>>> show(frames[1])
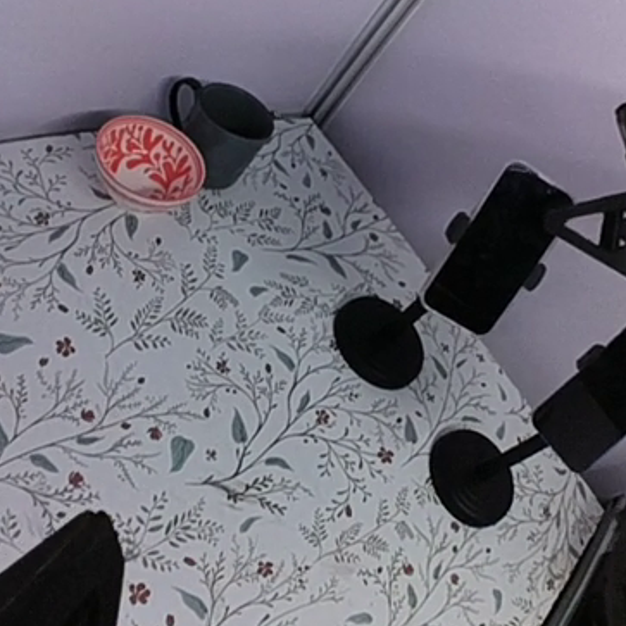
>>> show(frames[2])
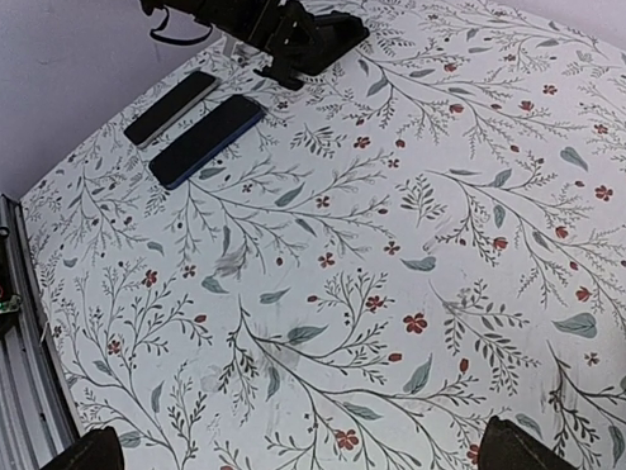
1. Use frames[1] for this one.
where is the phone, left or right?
right
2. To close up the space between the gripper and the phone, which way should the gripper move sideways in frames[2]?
left
